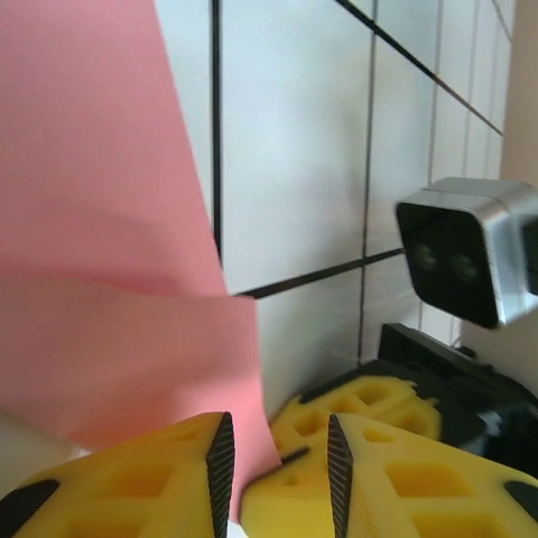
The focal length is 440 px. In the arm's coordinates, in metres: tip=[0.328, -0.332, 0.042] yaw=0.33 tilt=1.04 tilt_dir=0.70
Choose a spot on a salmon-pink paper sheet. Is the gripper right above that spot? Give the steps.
Salmon-pink paper sheet: pixel (79, 308)
Going straight down, the gripper lands at: (175, 399)
Offset right in the picture ≈ -0.024 m
Offset up in the picture ≈ 0.028 m
Picture right, in the arm's axes = (cos(yaw), sin(yaw)) = (cos(0.33), sin(0.33)) = (0.946, 0.324)
Picture up, in the arm's axes = (-sin(yaw), cos(yaw)) = (-0.324, 0.946)
Move = offset right × picture right + offset up × picture up = -0.024 × (0.946, 0.324) + 0.028 × (-0.324, 0.946) = (-0.032, 0.019) m
Goal = tip + move = (0.328, -0.332) + (-0.032, 0.019) = (0.296, -0.313) m
Length of the move = √((-0.032)² + 0.019²) = 0.037 m
Lined up (within 0.02 m)? 0.037 ≥ 0.02, so no
